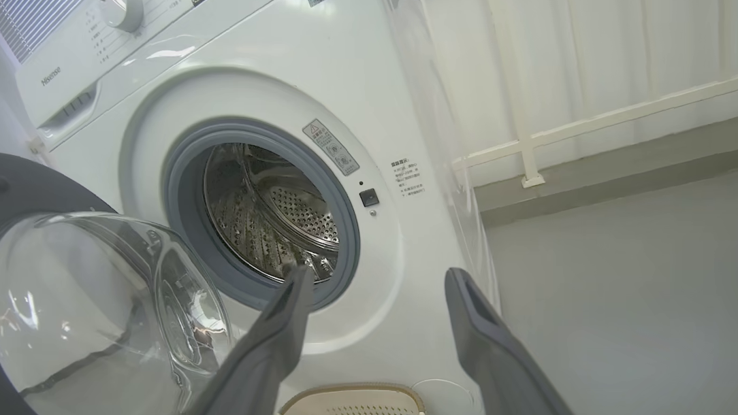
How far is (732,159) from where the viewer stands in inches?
35.70

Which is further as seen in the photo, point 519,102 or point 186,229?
point 519,102

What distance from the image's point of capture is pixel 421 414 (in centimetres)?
45.7

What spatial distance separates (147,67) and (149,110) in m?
0.059

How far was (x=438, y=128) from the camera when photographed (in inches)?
18.33

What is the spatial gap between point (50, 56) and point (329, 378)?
657 millimetres

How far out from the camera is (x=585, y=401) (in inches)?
20.66

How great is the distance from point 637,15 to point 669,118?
0.354 metres

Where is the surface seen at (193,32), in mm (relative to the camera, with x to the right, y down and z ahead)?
(-200, -200, 386)

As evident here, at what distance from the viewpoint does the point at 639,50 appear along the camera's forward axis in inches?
38.42

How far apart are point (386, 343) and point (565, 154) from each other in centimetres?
102.5

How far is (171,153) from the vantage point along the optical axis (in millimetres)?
484

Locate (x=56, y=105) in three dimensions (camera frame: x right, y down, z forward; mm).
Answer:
(-467, -153, 488)

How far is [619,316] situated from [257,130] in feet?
2.446

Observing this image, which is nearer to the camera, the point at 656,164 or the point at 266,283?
the point at 266,283

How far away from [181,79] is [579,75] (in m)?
1.113

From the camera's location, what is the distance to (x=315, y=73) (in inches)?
14.55

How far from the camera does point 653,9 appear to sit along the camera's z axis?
922 millimetres

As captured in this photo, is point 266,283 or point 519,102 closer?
point 266,283

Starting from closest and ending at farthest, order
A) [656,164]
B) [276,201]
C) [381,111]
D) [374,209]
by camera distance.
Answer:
[381,111] < [374,209] < [276,201] < [656,164]

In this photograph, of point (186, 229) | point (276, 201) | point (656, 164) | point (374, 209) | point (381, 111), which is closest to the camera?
point (381, 111)

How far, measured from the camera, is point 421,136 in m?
0.371

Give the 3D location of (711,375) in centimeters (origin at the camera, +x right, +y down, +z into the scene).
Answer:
(53.0, 25.9, 48.2)
